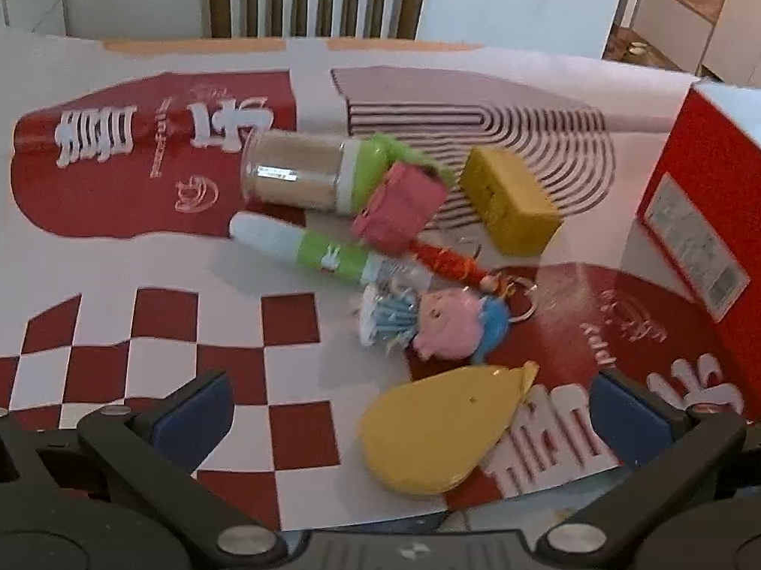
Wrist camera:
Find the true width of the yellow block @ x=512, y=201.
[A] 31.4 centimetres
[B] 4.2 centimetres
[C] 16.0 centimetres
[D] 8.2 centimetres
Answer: [B]
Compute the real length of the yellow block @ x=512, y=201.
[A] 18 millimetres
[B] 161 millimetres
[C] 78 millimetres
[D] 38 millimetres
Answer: [C]
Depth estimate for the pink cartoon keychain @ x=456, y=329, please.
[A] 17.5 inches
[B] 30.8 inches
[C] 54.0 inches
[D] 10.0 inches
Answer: [D]
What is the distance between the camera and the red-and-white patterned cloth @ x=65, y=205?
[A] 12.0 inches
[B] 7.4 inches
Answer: [A]
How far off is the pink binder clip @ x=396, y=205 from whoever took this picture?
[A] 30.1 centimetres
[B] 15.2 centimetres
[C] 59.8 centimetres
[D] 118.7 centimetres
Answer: [A]
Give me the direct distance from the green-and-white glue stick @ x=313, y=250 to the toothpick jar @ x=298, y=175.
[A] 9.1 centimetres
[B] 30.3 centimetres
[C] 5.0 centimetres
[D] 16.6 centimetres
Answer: [C]
